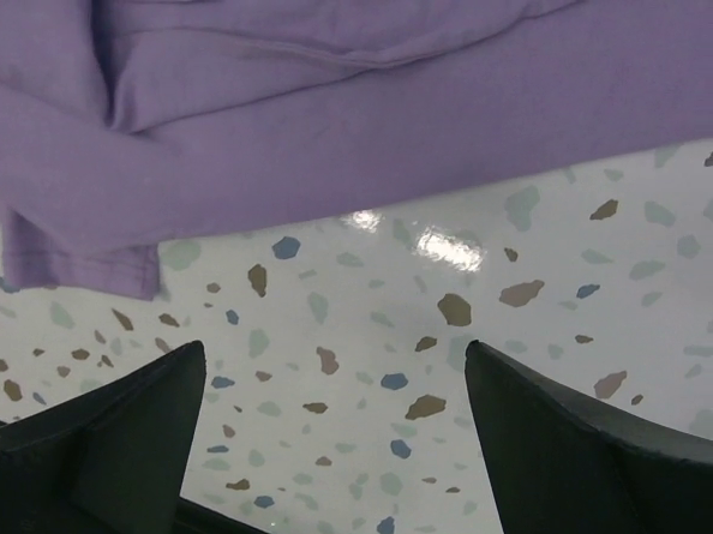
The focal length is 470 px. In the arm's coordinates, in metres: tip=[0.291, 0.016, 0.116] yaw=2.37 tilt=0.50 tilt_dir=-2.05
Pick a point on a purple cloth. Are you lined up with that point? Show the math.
Purple cloth: at (125, 126)
Where the gripper would land: (368, 251)
Gap right in the picture ≈ -0.126 m
Gap up in the picture ≈ 0.061 m
Picture right, in the arm's axes = (cos(yaw), sin(yaw)) = (cos(2.37), sin(2.37)) = (-0.717, 0.697)
Picture up, in the arm's axes = (-sin(yaw), cos(yaw)) = (-0.697, -0.717)
Move = gap right · picture right + gap up · picture up = -0.126 · (-0.717, 0.697) + 0.061 · (-0.697, -0.717) = (0.048, -0.132) m
Target = tip + move = (0.291, 0.016) + (0.048, -0.132) = (0.339, -0.116) m
Distance to move = √(0.048² + (-0.132)²) = 0.140 m
Lined up (within 0.02 m)? 0.140 ≥ 0.02, so no
